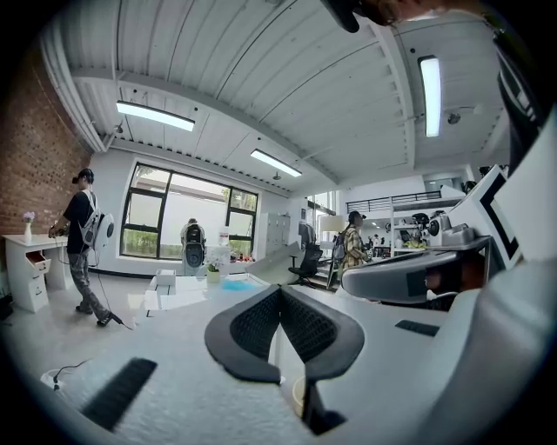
Under 2 m from the camera, the surface at x=316, y=261? (yes/no) No
Please tell me the depth of the surface at x=247, y=162 as seen from the camera. Report lengths in m. Answer in a sentence. The depth is 3.04 m.
distance camera the surface at x=385, y=143
Report lengths in m. Answer in a sentence. That's 1.82 m.
Report the depth value at the surface at x=269, y=165. Report lengths in m. Tell me briefly. Looks like 3.13 m.
Let me check the distance from the surface at x=389, y=178 to the surface at x=185, y=219. Report lengths in m. Tell me briefly. roughly 5.09 m
What's the front-to-back distance from the surface at x=185, y=219 to the surface at x=298, y=239, relative to the camera? Report lengths in m. Tell me briefly. 1.51 m behind.
distance from the surface at x=269, y=165 to the surface at x=247, y=162? Report lengths in m. Answer in a sentence. I'd say 0.54 m.
